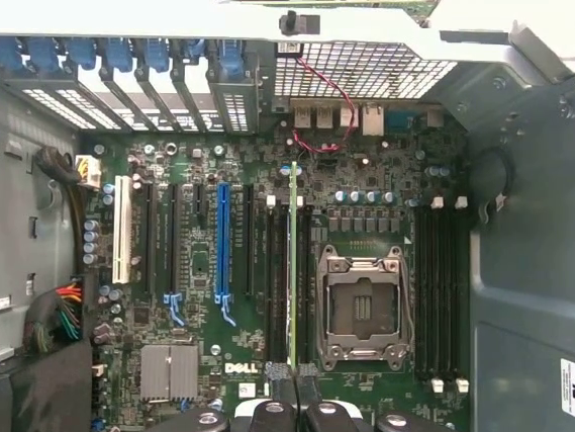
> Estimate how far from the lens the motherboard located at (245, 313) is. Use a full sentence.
Looking through the camera, the motherboard located at (245, 313) is about 326 millimetres away.
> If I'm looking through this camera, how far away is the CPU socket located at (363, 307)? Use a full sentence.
The CPU socket located at (363, 307) sits 330 millimetres from the camera.
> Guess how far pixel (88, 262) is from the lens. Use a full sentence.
The depth of pixel (88, 262) is 313 millimetres.
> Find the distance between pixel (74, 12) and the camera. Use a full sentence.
Along the camera's viewing axis, pixel (74, 12) is 183 millimetres out.
